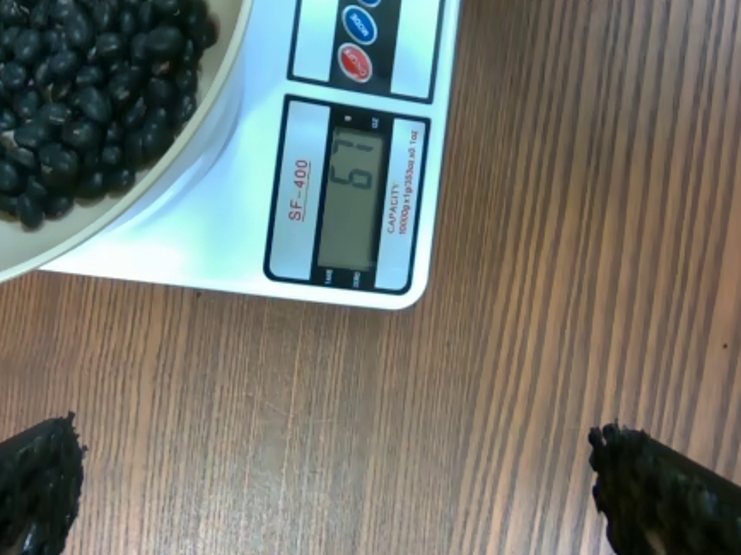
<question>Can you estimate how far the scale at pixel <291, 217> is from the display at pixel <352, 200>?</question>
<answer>0.023 m.</answer>
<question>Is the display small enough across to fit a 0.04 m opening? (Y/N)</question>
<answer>Y.</answer>
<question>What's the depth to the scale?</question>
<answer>0.201 m.</answer>
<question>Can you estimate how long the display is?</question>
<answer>0.052 m.</answer>
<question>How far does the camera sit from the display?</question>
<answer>0.205 m.</answer>
